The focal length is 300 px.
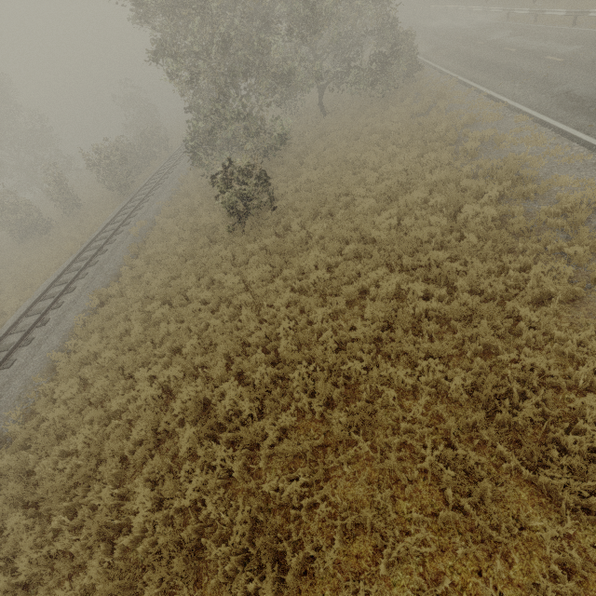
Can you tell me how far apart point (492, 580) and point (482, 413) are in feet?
7.42

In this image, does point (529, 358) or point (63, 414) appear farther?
point (63, 414)

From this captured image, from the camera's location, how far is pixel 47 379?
411 inches

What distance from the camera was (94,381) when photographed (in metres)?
9.78

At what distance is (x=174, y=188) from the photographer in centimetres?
2158

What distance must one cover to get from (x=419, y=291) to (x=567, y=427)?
377 centimetres

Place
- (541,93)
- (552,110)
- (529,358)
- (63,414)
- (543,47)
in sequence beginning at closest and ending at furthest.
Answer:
(529,358)
(63,414)
(552,110)
(541,93)
(543,47)

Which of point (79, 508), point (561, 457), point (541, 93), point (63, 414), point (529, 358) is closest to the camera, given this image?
point (561, 457)

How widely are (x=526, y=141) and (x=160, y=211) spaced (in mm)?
19374

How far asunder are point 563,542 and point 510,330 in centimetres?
391

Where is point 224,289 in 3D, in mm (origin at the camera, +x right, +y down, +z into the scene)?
(-2606, -315, 10625)

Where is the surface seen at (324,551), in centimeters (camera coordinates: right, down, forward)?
(44, 423, 497)

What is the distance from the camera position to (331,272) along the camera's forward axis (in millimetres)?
9984

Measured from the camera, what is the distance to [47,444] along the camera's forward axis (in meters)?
8.27

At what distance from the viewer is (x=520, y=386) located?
5.79 m

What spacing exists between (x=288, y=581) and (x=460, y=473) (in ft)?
10.4

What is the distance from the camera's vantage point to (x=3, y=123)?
29.4 metres

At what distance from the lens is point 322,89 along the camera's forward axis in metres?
21.4

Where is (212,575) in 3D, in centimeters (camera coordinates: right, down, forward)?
(-149, 486, 521)

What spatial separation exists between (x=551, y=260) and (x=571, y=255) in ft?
1.41

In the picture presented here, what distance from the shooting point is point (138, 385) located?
8.77 meters

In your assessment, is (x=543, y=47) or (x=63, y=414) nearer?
(x=63, y=414)

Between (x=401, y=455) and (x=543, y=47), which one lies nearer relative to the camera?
(x=401, y=455)
